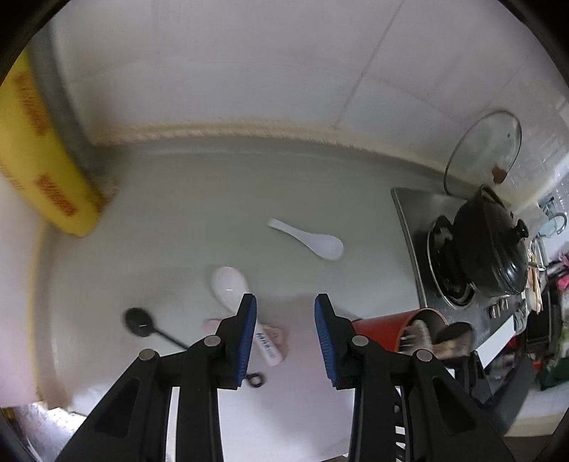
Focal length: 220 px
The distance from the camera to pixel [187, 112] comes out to 0.280 m.
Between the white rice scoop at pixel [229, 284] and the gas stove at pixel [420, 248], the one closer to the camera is the white rice scoop.
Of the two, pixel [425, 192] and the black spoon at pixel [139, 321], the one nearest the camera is the black spoon at pixel [139, 321].
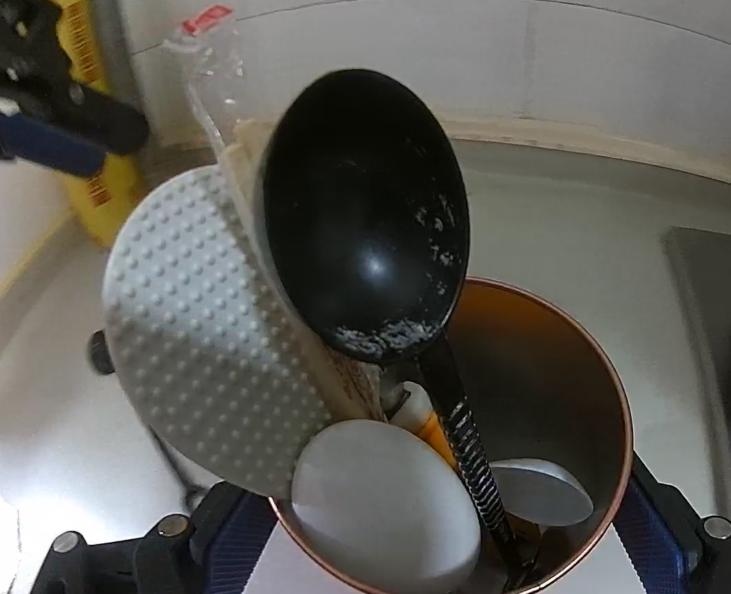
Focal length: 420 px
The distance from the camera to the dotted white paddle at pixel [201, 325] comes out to 0.082 m.
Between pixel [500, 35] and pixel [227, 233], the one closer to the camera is pixel [227, 233].
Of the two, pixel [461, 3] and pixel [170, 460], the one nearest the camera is pixel [170, 460].
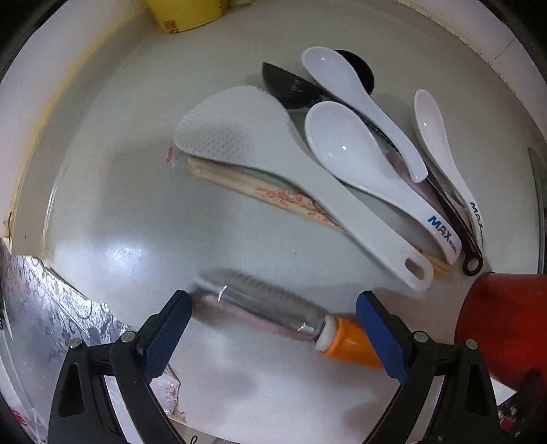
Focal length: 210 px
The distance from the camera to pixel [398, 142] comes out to 0.093 m.
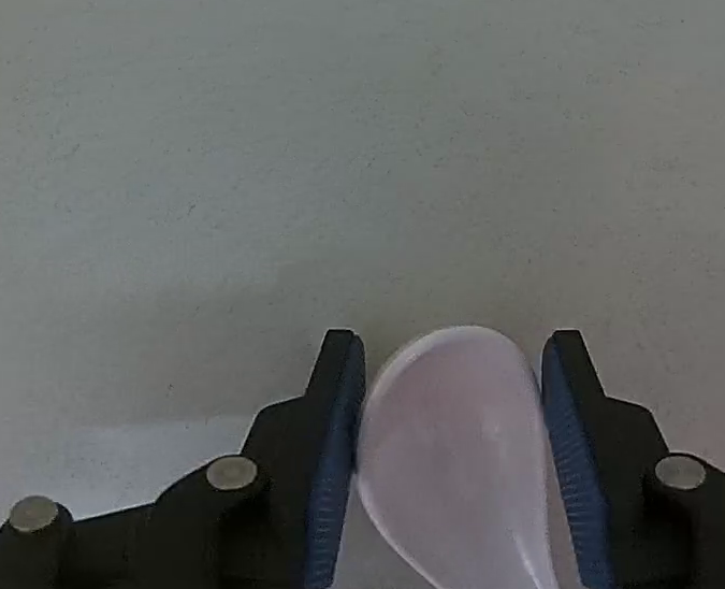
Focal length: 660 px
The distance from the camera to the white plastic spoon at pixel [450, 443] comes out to 0.114 m.
